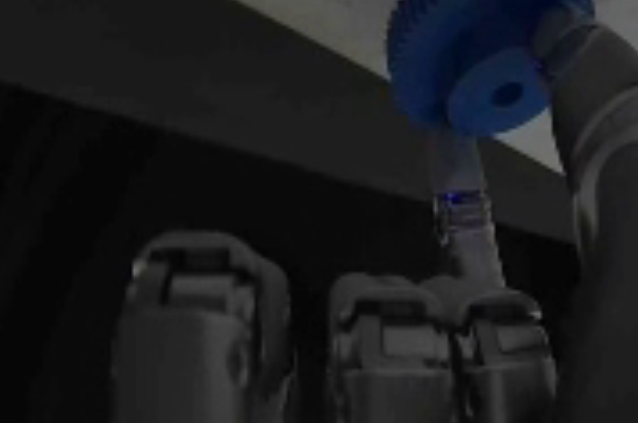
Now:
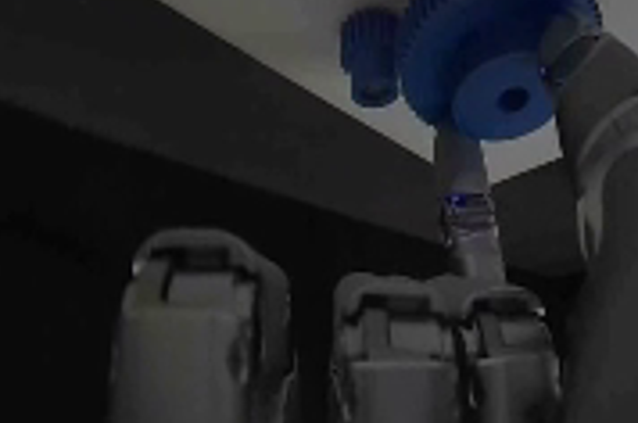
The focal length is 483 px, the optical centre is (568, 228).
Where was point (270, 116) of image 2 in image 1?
[498, 173]
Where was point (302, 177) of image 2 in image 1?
[502, 207]
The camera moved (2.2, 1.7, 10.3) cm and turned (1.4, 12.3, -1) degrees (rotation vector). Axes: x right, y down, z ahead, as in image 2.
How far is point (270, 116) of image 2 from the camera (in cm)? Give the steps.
Same point in image 1: (498, 173)
Lens distortion: too large to triangulate
Estimated depth ≈ 18.4 cm
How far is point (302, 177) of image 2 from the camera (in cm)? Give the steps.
Same point in image 1: (502, 207)
Lens distortion: too large to triangulate
Estimated depth ≈ 24.8 cm
